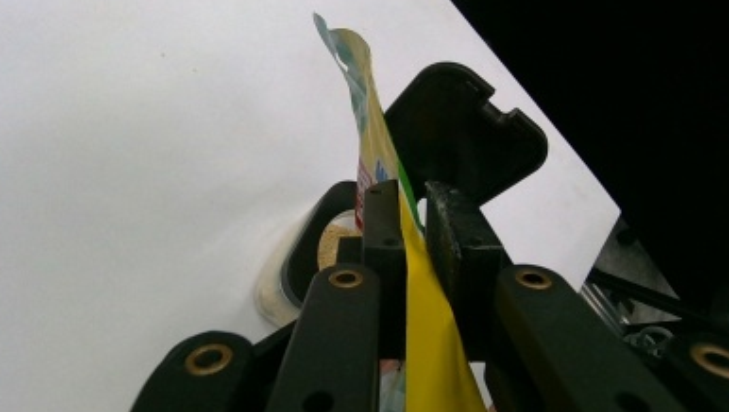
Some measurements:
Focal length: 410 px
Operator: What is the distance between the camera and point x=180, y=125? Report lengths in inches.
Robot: 10.9
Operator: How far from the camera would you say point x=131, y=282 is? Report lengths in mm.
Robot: 236
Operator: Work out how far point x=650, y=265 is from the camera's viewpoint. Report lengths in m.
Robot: 1.483
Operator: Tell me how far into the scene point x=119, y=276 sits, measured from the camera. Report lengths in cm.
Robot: 23.4
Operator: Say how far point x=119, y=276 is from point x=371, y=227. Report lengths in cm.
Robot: 20.3
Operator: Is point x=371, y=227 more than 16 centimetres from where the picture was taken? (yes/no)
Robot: No.
